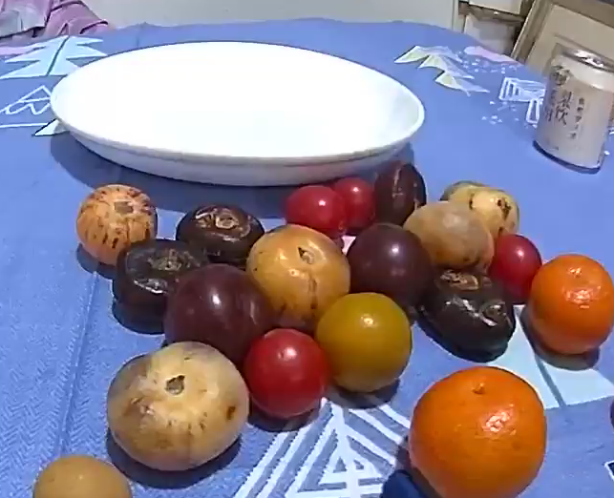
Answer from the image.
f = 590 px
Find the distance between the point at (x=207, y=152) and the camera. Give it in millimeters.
around 292 mm

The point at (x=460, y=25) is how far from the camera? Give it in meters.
around 1.631 m

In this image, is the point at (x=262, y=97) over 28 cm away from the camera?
yes

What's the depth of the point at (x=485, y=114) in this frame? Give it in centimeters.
around 53.9 cm

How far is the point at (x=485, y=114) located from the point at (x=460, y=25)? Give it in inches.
around 49.3 in

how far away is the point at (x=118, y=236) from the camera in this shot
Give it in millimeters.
around 250 mm

